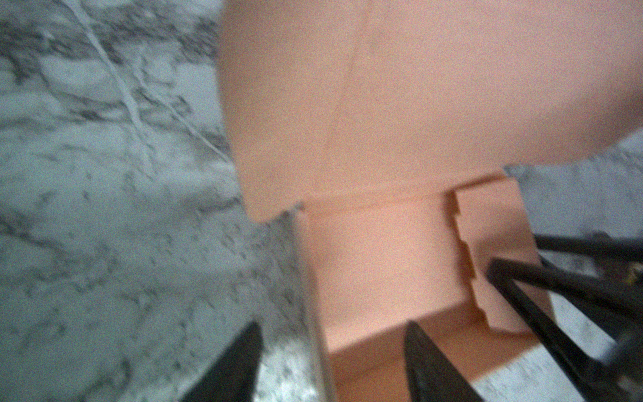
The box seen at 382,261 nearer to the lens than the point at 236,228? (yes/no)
no
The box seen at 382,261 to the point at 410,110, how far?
10.8cm
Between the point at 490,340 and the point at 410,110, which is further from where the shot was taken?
the point at 490,340
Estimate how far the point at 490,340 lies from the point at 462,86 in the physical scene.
16.0cm
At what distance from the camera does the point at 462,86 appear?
6.6cm
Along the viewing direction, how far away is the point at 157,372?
11.1cm
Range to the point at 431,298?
16.4cm
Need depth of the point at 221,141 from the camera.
13.7cm
